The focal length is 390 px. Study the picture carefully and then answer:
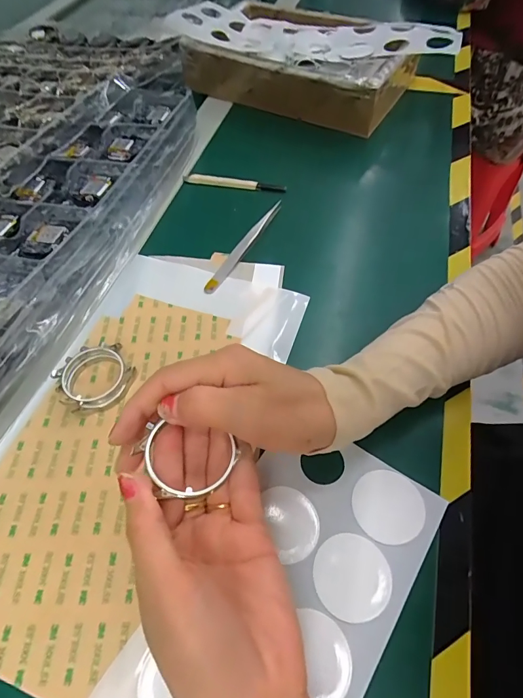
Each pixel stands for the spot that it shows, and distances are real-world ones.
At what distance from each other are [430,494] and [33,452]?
264 mm

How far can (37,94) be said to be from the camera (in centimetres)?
45.4

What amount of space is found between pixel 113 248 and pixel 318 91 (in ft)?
1.005

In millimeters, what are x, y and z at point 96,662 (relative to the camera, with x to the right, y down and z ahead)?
(-87, 165, 208)

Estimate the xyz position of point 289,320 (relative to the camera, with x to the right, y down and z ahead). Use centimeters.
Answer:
(2.2, -2.3, 32.1)

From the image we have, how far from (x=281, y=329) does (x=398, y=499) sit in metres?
0.146

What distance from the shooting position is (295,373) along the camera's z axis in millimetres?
213

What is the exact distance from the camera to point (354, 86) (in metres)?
0.431

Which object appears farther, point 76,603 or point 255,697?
point 76,603

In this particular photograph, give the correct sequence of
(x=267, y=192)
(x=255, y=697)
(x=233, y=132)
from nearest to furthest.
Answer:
(x=255, y=697) < (x=267, y=192) < (x=233, y=132)

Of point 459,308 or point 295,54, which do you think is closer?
point 459,308

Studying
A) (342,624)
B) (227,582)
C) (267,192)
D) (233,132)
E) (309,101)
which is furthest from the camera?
(233,132)

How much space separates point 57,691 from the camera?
202 millimetres

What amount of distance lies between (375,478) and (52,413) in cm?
23.0

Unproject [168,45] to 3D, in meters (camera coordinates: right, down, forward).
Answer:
(-0.138, -0.448, 0.575)

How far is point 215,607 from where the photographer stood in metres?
0.159

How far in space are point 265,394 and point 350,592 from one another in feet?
0.444

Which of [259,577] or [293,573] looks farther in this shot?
[293,573]

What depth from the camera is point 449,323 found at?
248 millimetres

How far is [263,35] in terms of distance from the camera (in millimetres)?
539

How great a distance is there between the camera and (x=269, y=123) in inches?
20.80

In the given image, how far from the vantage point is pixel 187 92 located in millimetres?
441

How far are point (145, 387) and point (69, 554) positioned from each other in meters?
0.122
